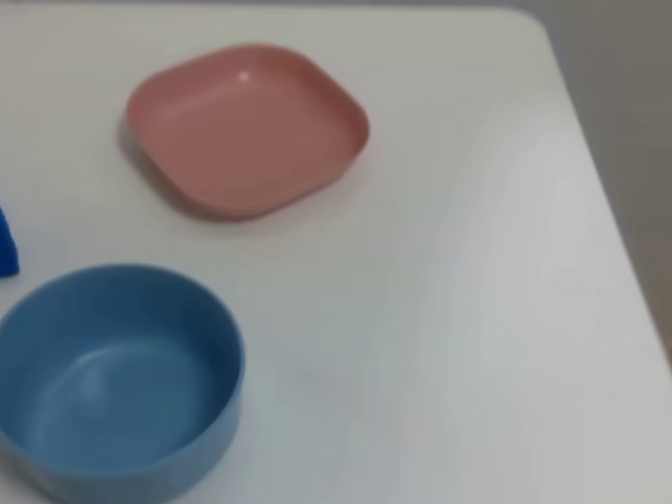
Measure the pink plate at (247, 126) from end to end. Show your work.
Real size ~ 13.3 cm
Opposite edges: (159, 166), (339, 85)
Apparent size = sqrt((339 - 159)**2 + (166 - 85)**2) = 197 px
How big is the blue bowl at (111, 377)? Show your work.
Real size ~ 11.5 cm
Opposite edges: (13, 455), (228, 311)
Apparent size = sqrt((228 - 13)**2 + (455 - 311)**2) = 259 px
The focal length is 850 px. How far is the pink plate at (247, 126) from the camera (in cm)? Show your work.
Distance from the camera = focal length * real size / apparent size = 850 * 13.3 / 197 = 57.4 cm
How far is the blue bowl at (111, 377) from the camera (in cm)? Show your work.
Distance from the camera = focal length * real size / apparent size = 850 * 11.5 / 259 = 37.7 cm
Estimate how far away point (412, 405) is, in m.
0.427
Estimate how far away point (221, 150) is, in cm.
53.8
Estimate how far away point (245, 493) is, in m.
0.389
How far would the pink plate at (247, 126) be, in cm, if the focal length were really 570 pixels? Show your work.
Distance from the camera = focal length * real size / apparent size = 570 * 13.3 / 197 = 38.5 cm
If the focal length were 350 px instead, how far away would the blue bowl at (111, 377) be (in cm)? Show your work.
Distance from the camera = focal length * real size / apparent size = 350 * 11.5 / 259 = 15.5 cm
